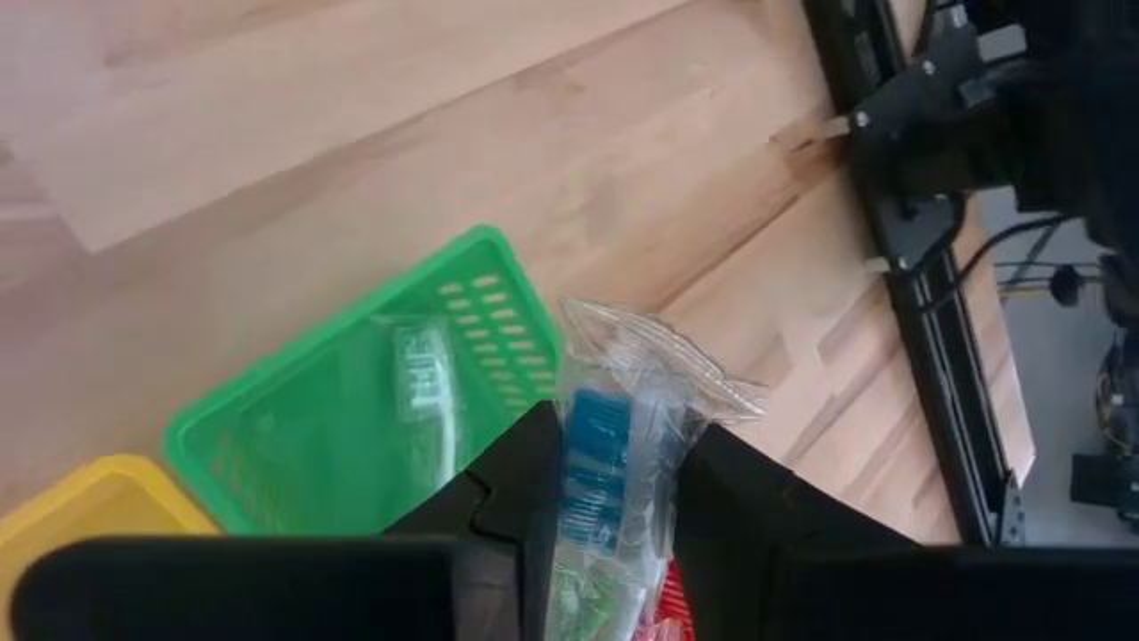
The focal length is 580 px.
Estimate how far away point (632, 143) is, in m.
0.30
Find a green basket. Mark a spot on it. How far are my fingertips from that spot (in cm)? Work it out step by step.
Where the fingertips would meet: pixel (620, 425), depth ≈ 10.9 cm
Green basket: pixel (290, 446), depth ≈ 20.7 cm
Ahead = object depth - fingertip depth = 20.7 - 10.9 = 9.8 cm
Right of the fingertips ≈ -10.9 cm
Down from the fingertips ≈ 2.5 cm
Distance = √(ahead² + right² + down²) = √(9.8² + (-10.9)² + 2.5²) = 14.9 cm
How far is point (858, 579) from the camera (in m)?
0.05
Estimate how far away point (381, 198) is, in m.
0.23
